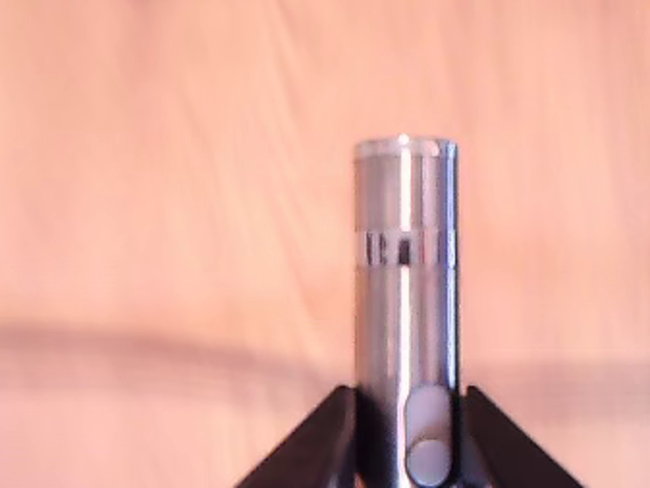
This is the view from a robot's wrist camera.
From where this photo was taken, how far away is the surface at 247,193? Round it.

12 in

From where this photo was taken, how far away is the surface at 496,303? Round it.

13 in

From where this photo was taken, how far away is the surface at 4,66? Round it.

12 in

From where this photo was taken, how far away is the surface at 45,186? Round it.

11 in

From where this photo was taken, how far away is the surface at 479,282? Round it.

13 in

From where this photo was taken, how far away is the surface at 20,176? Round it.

11 in

